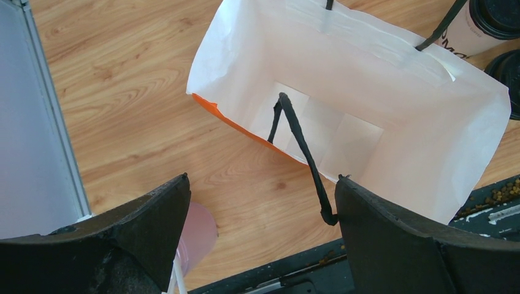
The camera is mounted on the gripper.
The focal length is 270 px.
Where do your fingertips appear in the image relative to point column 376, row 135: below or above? Below.
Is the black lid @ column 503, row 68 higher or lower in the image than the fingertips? Higher.
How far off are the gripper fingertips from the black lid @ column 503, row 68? About 360 millimetres.
